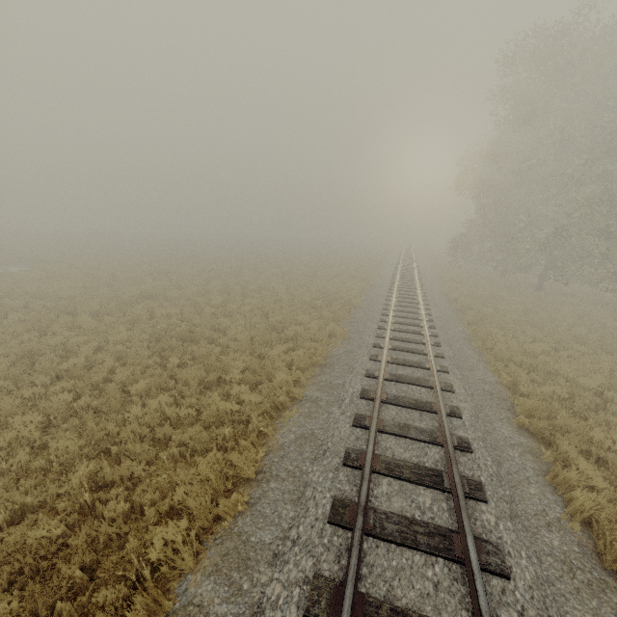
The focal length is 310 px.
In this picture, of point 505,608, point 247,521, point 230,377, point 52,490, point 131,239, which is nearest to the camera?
point 505,608

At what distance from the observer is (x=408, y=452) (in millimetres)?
6305

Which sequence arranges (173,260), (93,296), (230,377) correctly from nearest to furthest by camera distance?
(230,377) → (93,296) → (173,260)

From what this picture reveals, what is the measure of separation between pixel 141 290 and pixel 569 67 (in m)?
29.5

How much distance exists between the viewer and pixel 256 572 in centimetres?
419

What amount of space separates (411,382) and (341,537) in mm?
5243

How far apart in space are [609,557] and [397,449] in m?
3.24

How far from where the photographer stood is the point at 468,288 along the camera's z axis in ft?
83.2

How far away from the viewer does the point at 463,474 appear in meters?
5.81

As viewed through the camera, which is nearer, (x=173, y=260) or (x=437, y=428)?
(x=437, y=428)

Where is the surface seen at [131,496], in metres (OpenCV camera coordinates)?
(-3.34, 3.54, 5.83)

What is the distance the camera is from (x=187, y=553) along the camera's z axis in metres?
4.48

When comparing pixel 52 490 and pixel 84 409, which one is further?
pixel 84 409

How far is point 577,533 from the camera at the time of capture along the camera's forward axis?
16.4 feet

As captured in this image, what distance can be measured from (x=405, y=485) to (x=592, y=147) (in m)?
23.7

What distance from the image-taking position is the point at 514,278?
30531 mm

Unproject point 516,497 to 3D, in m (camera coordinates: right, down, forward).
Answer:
(3.74, 3.41, 5.55)

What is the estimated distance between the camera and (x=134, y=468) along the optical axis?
19.7 ft

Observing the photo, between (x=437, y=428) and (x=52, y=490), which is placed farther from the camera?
(x=437, y=428)

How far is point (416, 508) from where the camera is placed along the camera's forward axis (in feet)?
16.6

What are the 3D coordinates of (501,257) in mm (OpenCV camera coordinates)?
(16996, -4450, 27125)
